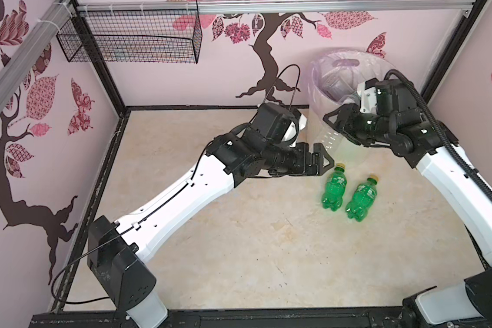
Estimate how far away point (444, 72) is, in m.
1.13
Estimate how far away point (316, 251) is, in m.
0.88
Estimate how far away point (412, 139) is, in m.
0.53
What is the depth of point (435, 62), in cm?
113.8
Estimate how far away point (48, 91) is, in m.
0.85
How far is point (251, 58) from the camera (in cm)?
111.8
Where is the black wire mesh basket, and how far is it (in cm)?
(157, 23), 95.0 cm
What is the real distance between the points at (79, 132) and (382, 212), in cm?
97.1
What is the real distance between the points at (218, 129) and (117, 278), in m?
0.78
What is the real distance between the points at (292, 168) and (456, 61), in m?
0.82
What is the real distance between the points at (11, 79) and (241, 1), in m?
0.62
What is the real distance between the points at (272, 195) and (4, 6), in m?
0.83
